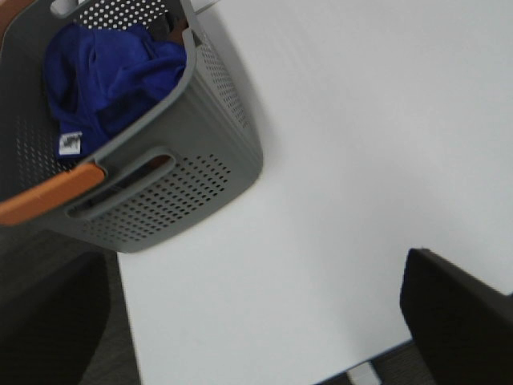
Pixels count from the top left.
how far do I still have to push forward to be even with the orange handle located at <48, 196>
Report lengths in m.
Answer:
Around 0.217 m to go.
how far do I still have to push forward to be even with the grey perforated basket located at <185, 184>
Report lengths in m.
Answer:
Around 0.289 m to go.
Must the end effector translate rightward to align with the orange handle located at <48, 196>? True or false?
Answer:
False.
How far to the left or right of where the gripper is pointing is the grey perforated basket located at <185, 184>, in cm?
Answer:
For the grey perforated basket located at <185, 184>: 7.0 cm left.
